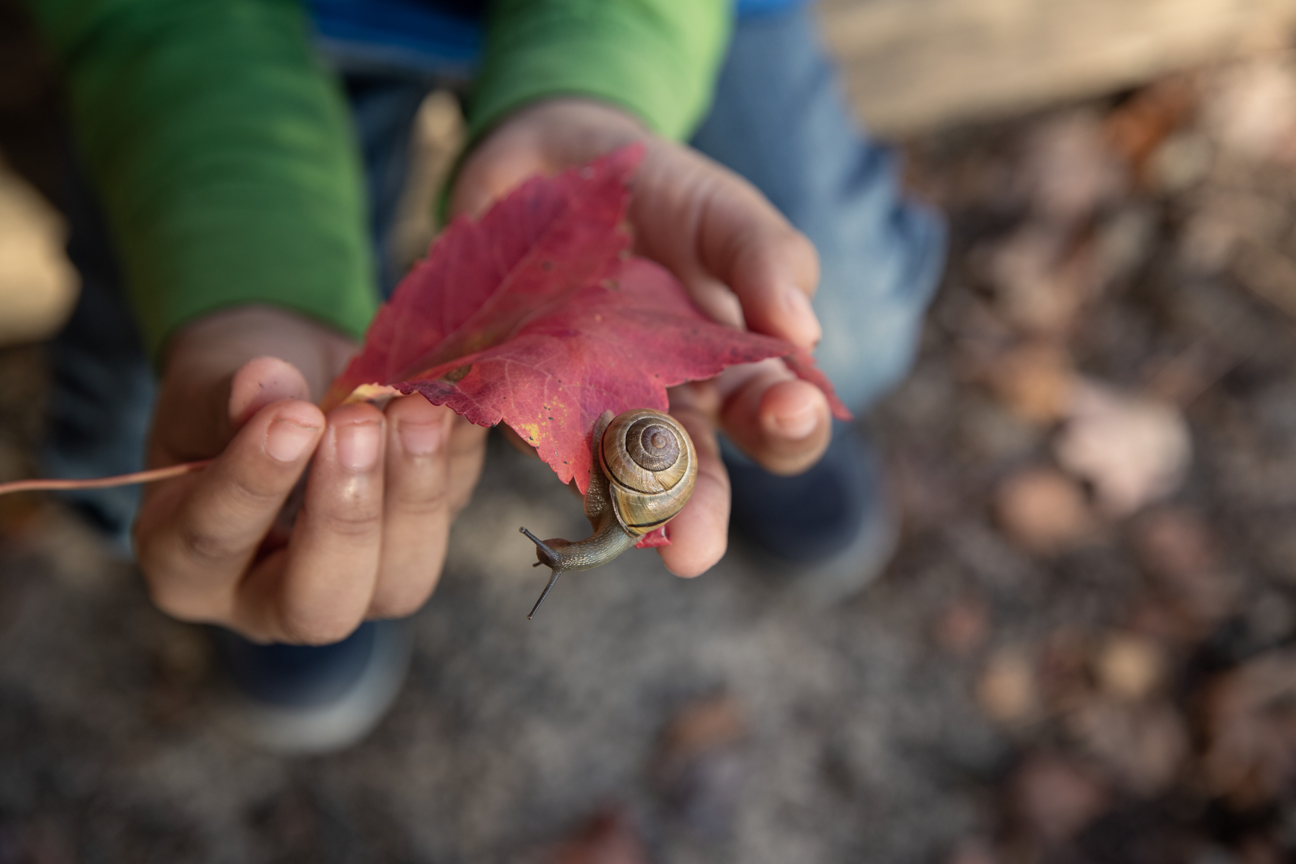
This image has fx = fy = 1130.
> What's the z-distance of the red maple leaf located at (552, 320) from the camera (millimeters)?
Close to 218 mm.
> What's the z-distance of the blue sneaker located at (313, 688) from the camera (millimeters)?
Close to 415 mm.
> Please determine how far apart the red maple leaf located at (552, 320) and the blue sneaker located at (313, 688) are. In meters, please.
Roughly 0.251 m in a straight line.
